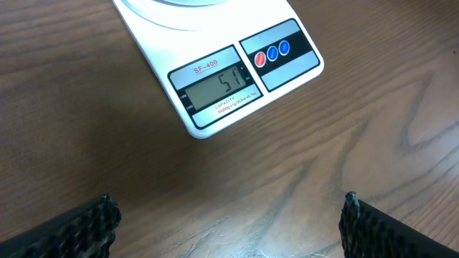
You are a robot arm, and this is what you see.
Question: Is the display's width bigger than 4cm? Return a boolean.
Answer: false

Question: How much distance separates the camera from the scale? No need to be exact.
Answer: 21cm

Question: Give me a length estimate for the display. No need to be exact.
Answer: 5cm

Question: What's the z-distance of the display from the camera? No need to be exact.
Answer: 20cm

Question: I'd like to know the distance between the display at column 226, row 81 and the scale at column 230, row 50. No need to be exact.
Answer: 3cm

